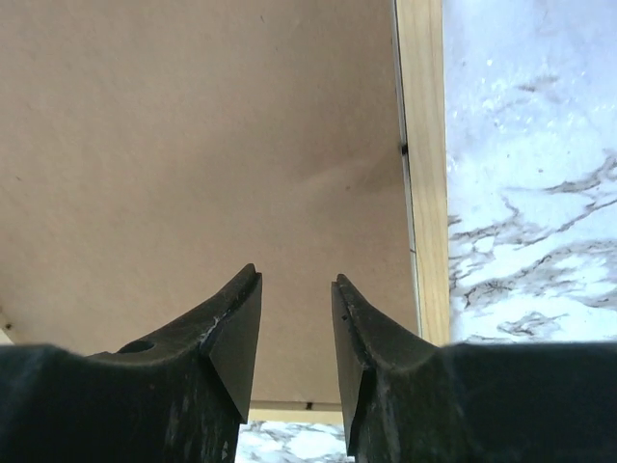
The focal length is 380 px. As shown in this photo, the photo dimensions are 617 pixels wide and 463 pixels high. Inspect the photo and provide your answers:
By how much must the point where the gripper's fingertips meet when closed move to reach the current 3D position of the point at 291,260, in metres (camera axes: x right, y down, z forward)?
(-0.006, -0.004, 0.073)

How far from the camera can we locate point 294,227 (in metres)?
0.209

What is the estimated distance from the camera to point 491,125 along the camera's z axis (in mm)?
165

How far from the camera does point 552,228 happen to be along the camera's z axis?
7.29 inches

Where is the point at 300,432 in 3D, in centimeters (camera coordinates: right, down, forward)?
(-1.0, 17.0, 32.3)

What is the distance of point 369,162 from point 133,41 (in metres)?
0.121

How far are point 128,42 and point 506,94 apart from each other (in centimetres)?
16.8

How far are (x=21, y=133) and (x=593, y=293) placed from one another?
12.74 inches

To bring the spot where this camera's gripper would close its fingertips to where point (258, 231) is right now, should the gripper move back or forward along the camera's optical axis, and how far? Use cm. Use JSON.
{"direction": "forward", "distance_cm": 6.5}

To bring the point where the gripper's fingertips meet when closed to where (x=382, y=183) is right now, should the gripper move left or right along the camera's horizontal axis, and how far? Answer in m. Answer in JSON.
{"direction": "right", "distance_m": 0.041}

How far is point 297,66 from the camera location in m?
0.164

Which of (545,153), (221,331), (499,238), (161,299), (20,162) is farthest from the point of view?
(161,299)

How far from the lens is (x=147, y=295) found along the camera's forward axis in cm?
25.8

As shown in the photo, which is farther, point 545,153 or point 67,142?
point 67,142

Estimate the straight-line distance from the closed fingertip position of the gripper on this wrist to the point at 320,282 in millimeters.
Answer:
79

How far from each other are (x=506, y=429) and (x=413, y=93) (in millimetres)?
154

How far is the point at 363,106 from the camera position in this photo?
6.63 inches

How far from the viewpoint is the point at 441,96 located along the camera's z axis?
160 mm

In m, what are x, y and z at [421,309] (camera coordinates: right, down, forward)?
(0.064, 0.044, 0.220)

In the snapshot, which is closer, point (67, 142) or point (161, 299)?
point (67, 142)

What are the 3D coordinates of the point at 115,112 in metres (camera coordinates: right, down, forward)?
(-0.099, -0.062, 0.189)

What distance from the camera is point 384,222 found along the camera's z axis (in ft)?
0.649

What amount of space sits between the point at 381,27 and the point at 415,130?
1.76 inches

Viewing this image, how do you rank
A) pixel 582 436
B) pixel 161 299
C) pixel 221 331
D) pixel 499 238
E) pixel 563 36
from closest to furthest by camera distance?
pixel 582 436
pixel 221 331
pixel 563 36
pixel 499 238
pixel 161 299

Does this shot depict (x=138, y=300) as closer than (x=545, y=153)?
No

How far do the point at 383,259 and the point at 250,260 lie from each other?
3.08 inches

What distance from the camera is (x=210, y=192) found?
0.205 meters
